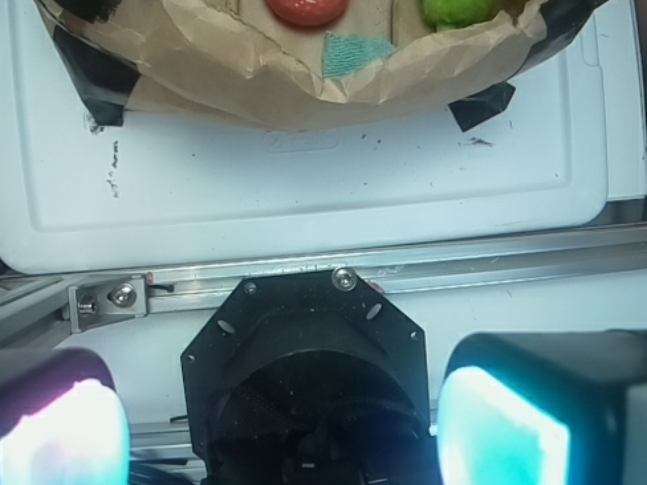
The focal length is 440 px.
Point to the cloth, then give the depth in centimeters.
(353, 51), 27.8 cm
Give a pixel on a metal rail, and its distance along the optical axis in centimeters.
(395, 273), 29.3 cm
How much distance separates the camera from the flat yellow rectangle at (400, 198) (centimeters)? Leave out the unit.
not visible
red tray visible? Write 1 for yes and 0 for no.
0
